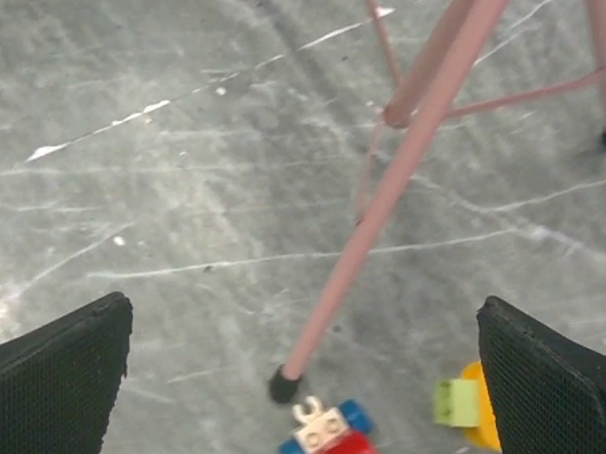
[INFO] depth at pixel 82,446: 0.124 m
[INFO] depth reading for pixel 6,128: 0.434 m
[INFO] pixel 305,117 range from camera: 0.473 m
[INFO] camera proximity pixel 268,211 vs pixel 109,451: pixel 109,451
